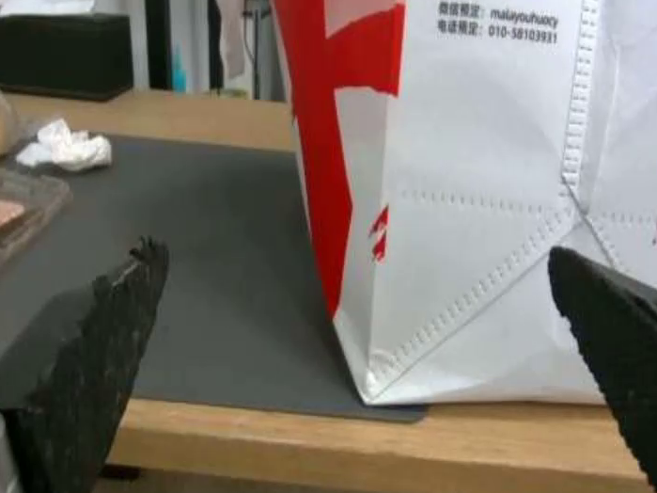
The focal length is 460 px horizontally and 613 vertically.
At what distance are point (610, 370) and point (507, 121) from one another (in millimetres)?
150

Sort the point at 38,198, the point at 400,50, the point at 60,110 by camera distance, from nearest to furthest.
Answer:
the point at 400,50, the point at 38,198, the point at 60,110

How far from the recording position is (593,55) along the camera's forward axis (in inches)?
8.82

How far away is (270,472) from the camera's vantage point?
0.23 meters

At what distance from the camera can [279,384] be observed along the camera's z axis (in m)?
0.26

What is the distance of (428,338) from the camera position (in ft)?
0.84

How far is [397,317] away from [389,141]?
7.3 centimetres

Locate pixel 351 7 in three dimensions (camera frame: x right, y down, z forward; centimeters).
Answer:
(1.1, -8.7, 22.3)

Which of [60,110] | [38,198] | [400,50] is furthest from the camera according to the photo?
[60,110]

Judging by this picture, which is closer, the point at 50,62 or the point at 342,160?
the point at 342,160

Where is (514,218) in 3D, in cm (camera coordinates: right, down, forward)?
(9.8, -1.1, 24.2)

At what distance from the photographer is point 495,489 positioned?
23.7 cm

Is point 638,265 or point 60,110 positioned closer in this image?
point 638,265

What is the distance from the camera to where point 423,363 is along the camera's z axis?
10.28 inches

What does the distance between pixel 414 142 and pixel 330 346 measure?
0.11m

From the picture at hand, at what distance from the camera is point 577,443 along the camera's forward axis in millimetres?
248

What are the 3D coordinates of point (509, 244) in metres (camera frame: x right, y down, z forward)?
(0.097, -0.001, 0.246)

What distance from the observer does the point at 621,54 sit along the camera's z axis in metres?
0.22

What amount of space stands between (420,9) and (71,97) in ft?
2.30

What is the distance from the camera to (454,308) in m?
0.25

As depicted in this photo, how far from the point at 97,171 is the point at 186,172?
9.6 centimetres

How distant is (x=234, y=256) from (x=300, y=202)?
0.373 ft
